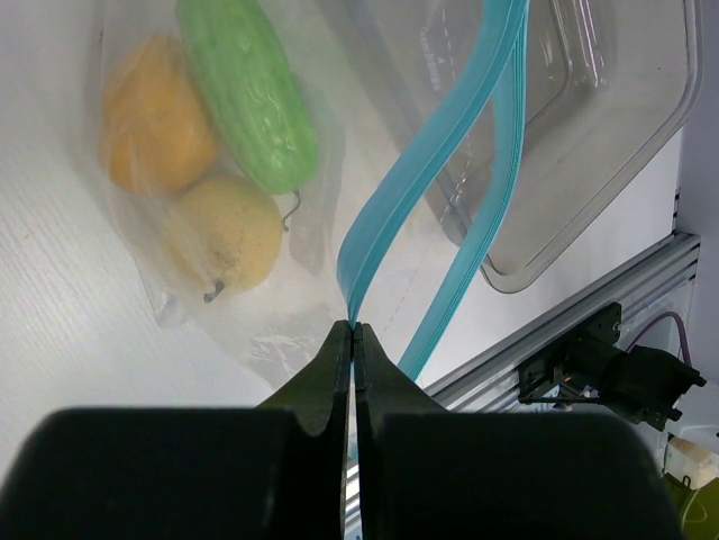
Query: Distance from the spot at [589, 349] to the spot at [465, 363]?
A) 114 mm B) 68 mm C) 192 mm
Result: C) 192 mm
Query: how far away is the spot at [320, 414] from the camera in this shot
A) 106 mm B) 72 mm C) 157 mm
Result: B) 72 mm
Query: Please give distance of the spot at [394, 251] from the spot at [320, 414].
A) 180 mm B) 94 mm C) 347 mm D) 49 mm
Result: C) 347 mm
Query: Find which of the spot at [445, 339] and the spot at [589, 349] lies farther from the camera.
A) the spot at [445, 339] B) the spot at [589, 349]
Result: B) the spot at [589, 349]
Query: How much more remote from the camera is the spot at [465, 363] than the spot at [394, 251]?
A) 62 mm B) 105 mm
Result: B) 105 mm
